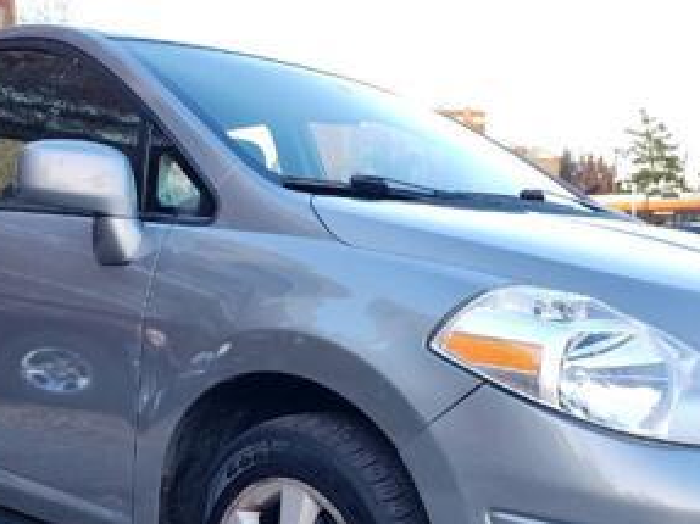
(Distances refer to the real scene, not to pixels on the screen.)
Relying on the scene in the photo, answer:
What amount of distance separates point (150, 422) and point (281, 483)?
0.45 m

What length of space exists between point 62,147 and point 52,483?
853 millimetres

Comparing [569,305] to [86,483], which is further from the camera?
[86,483]

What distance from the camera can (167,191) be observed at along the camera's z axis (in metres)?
2.75

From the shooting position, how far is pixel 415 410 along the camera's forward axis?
2013 mm

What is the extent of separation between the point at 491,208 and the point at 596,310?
2.80 feet

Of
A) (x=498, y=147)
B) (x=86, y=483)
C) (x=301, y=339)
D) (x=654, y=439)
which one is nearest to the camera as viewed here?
(x=654, y=439)

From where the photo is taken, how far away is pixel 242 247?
2465 mm

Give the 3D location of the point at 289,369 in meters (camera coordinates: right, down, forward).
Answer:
(-0.12, 0.22, 2.25)

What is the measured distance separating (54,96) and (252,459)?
1390 mm

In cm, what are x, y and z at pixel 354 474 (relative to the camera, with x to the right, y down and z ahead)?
(1, 40, 208)

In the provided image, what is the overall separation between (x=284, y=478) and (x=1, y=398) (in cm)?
111

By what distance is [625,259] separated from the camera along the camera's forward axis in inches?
89.7

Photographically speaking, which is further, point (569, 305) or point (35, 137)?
point (35, 137)

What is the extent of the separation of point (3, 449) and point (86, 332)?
51cm

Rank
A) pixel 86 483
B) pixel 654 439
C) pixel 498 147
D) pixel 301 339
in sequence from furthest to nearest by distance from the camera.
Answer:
pixel 498 147, pixel 86 483, pixel 301 339, pixel 654 439

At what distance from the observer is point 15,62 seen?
3.36 metres

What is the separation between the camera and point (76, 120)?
3071 mm

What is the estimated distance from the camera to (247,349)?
2.34m

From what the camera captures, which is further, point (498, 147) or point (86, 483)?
point (498, 147)

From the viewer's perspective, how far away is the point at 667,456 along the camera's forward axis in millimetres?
1846

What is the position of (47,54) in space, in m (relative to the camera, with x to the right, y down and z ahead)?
(-0.86, -0.58, 3.25)

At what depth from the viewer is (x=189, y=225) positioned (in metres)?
2.62
